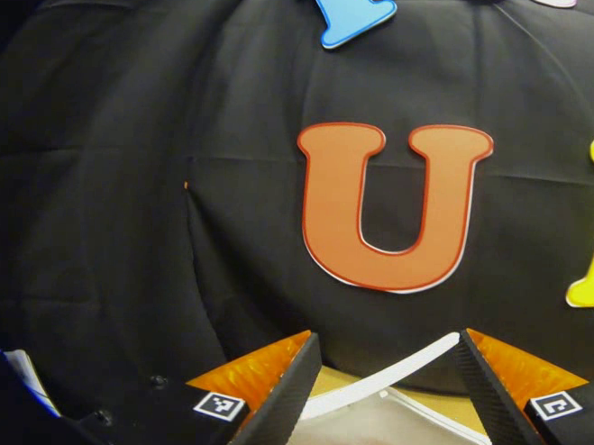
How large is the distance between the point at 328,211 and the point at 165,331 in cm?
46.9

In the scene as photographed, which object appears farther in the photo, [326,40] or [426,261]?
[326,40]

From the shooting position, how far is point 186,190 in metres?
0.575

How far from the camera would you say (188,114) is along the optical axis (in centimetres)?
54.1

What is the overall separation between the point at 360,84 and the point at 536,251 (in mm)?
396

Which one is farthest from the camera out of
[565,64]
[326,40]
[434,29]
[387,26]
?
[326,40]

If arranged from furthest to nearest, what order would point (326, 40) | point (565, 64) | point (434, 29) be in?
point (326, 40) > point (434, 29) > point (565, 64)

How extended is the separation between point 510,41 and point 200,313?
2.706 ft

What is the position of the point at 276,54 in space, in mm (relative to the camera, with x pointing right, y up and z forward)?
(-72, 370, 487)

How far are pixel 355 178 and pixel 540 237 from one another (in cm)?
28.4

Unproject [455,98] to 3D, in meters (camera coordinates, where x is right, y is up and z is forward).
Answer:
(0.213, 0.206, 0.330)

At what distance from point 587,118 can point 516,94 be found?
0.112m

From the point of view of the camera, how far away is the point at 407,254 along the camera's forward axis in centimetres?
38.4

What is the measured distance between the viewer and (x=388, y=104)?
1.273 ft

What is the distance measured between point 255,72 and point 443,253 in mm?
507

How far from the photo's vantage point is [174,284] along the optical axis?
0.567 meters

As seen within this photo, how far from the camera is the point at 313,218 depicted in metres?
0.463

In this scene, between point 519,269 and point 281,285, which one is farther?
point 281,285

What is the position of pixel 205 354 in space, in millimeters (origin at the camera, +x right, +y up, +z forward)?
(-244, -343, 601)

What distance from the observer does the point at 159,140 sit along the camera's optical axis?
0.513 metres

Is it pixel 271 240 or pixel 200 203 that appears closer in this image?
pixel 271 240

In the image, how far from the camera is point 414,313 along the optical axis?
0.390m

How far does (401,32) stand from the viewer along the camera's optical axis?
36.3cm
